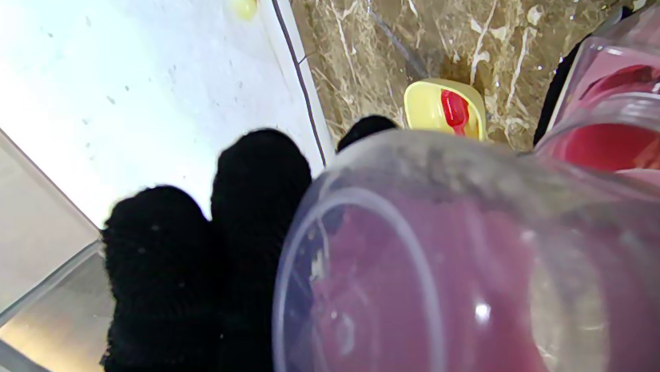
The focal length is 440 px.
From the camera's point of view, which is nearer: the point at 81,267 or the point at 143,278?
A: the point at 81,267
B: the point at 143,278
B
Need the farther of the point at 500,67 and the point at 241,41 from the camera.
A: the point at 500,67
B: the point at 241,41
B
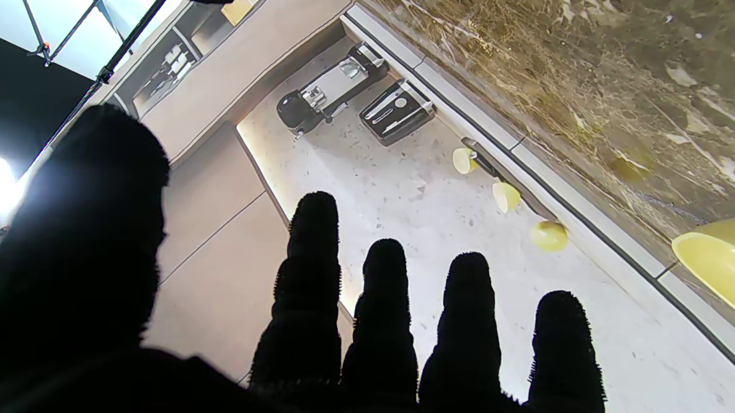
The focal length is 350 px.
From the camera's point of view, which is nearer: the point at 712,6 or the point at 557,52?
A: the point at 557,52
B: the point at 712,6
B
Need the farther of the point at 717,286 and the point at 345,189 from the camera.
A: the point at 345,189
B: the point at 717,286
A
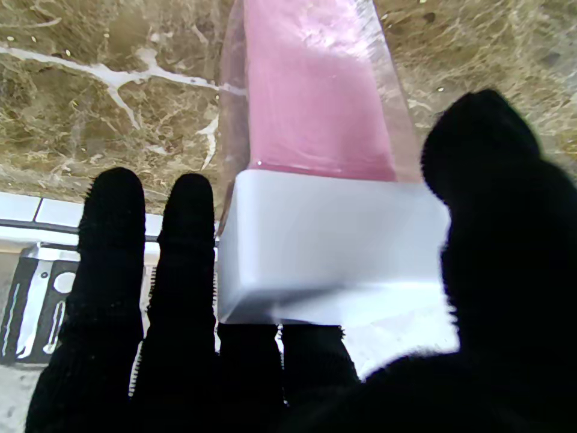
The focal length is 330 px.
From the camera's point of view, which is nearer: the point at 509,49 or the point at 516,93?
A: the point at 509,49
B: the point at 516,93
A
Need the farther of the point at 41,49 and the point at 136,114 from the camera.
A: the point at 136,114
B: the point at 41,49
A
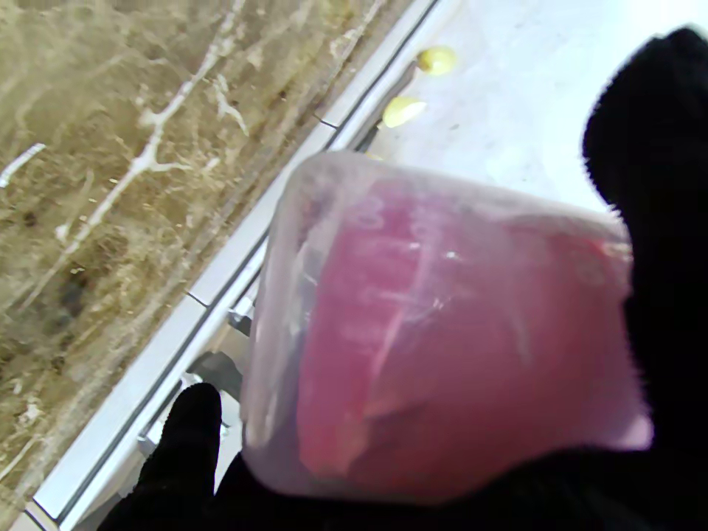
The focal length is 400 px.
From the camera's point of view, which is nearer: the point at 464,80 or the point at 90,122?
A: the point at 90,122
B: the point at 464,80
A
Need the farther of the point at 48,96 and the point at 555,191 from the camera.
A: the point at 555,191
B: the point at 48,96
A
